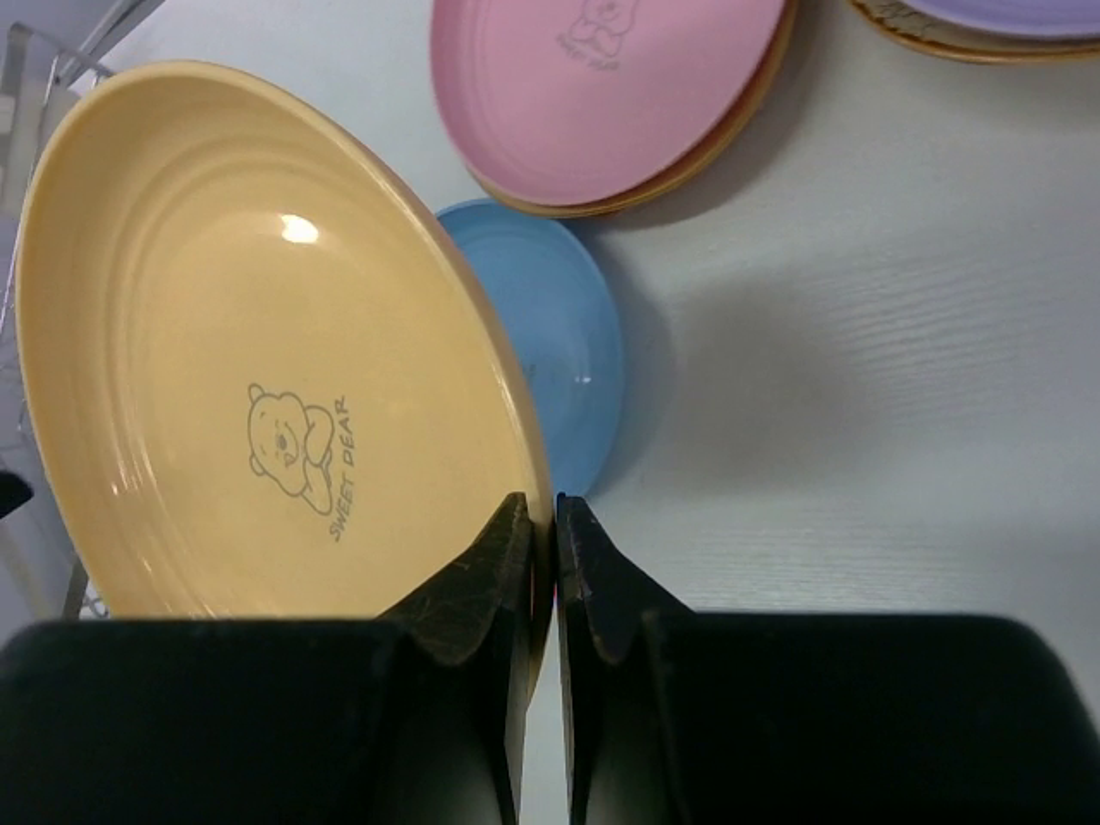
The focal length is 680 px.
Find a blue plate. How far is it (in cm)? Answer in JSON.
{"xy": [543, 284], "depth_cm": 37.5}
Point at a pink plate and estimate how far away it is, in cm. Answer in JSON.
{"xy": [571, 98], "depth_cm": 34.5}
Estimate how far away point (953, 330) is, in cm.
27.2
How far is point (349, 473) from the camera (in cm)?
18.1
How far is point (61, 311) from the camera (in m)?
0.21
